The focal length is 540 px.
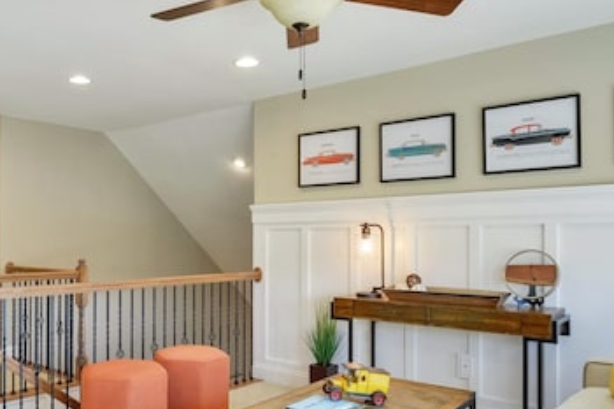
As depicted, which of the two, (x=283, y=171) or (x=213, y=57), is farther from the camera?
(x=283, y=171)

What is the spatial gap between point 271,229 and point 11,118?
288cm

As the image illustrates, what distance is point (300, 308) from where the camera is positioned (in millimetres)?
4370

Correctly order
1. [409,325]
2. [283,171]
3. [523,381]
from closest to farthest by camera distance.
[523,381] → [409,325] → [283,171]

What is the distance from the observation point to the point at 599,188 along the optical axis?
3.31 m

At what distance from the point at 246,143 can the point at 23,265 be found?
2538 mm

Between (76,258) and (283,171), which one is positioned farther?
(76,258)

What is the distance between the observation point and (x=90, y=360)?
5.73m

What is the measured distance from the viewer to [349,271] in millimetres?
4149

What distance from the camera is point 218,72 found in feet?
13.0

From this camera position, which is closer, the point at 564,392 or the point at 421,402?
the point at 421,402

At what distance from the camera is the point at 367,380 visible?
2.37 metres

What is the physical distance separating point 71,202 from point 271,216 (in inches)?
99.1

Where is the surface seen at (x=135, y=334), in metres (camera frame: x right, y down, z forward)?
(-2.12, 1.61, 6.36)

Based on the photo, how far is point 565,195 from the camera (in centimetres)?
341

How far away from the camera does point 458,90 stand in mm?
3816

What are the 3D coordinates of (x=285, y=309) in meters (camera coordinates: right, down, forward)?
(-0.19, 0.88, 4.46)

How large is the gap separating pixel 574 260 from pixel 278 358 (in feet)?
7.50

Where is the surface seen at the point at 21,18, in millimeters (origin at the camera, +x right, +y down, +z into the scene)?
(-1567, -1018, 2870)

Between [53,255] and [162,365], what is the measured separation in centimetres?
298

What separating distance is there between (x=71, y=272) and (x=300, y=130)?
89.2 inches

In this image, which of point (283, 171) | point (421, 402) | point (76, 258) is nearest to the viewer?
point (421, 402)

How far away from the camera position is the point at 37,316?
11.1ft
